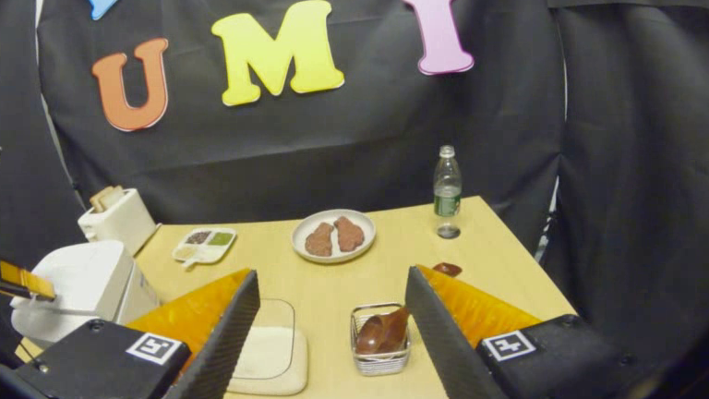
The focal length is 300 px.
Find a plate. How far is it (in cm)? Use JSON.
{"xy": [328, 215], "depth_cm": 75.1}
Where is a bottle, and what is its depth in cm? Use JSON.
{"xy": [447, 178], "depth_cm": 56.7}
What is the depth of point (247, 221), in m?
0.89
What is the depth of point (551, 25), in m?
0.68
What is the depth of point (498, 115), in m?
0.78
